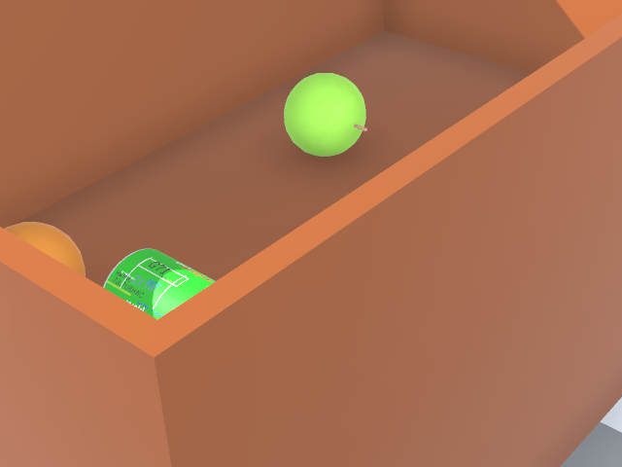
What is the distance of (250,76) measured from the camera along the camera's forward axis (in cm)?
81.6

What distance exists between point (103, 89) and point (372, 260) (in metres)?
0.455

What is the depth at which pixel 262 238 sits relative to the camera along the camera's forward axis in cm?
65.9

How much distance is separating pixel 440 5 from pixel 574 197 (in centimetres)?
52.1

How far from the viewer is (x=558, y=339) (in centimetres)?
43.0

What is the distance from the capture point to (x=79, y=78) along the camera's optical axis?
68.4 cm

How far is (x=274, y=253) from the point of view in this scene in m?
0.266

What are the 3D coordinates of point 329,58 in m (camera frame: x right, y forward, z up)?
(0.016, 0.887, 0.152)

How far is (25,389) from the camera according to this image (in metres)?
0.296

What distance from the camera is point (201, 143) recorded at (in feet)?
2.523

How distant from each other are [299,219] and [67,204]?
164 millimetres

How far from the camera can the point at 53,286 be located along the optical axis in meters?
0.257

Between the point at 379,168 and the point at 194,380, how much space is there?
19.40 inches

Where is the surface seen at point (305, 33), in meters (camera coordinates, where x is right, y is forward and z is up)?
(-0.004, 0.850, 0.167)

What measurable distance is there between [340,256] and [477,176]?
68mm

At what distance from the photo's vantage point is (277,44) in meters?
0.827

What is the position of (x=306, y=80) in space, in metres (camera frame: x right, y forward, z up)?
(-0.003, 0.721, 0.108)

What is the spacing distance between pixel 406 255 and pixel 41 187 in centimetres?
44.2
